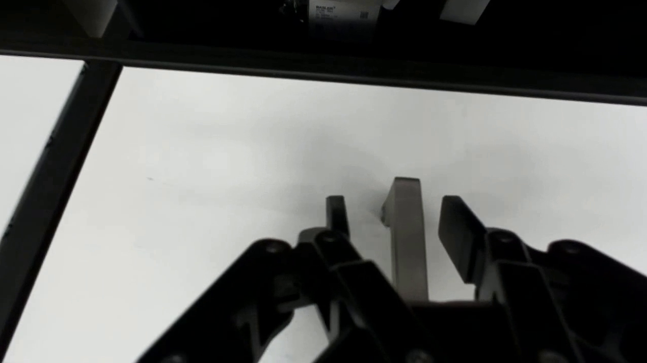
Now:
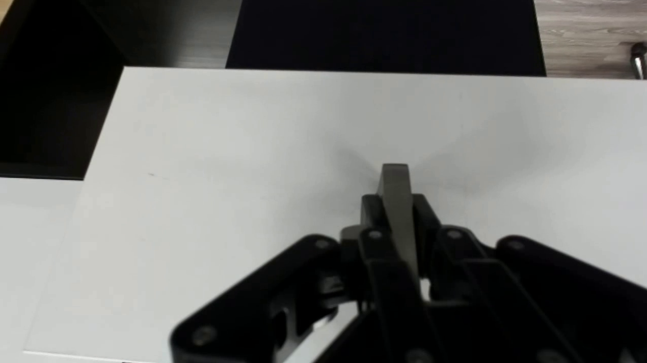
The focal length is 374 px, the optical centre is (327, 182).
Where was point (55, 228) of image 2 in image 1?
out of view
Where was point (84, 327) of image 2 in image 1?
out of view
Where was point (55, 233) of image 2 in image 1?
out of view
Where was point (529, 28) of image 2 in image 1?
out of view
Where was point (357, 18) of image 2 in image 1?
out of view
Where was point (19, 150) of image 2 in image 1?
out of view
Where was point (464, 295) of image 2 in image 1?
on the gripper
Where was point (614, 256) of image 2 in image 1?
out of view
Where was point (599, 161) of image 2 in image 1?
out of view
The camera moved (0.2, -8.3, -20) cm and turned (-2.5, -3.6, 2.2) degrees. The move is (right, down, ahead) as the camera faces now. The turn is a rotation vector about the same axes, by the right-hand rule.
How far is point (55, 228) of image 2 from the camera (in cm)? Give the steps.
Match in image 1: out of view, so can't triangulate
Estimated depth ≈ 43.1 cm
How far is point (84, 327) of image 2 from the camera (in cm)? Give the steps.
Match in image 1: out of view, so can't triangulate
Estimated depth ≈ 17.8 cm
